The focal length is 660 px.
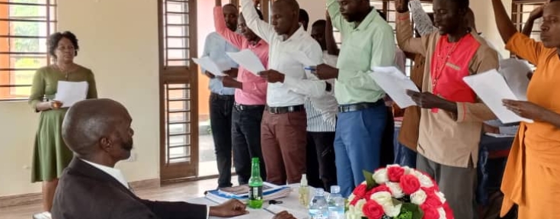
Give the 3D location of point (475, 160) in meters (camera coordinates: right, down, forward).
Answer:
(0.89, 0.23, 2.96)

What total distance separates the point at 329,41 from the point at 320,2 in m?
2.12

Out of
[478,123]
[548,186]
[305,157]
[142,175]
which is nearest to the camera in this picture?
[548,186]

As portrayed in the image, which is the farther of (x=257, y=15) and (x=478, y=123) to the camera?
(x=257, y=15)

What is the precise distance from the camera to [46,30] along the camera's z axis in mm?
5595

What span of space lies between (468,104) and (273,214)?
994 mm

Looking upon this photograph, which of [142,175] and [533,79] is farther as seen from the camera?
[142,175]

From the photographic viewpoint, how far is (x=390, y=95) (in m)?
3.15

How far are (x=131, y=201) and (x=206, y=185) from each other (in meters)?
4.48

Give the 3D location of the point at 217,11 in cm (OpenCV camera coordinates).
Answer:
(-50, -78, 525)

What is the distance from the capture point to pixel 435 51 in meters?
3.09

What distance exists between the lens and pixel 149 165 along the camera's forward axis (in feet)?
20.3

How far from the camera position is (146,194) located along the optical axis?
19.4ft

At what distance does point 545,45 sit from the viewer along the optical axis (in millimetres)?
2441

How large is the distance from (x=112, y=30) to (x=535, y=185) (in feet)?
13.9

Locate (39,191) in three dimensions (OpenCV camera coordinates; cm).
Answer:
(-205, 70, 576)

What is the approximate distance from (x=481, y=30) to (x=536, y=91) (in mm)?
5811

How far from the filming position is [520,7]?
767cm

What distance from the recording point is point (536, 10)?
3.15m

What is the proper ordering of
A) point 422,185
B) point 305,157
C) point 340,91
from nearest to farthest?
point 422,185
point 340,91
point 305,157

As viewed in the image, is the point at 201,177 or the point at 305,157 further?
the point at 201,177

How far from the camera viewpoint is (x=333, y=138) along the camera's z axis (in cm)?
422

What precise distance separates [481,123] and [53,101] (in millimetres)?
2949
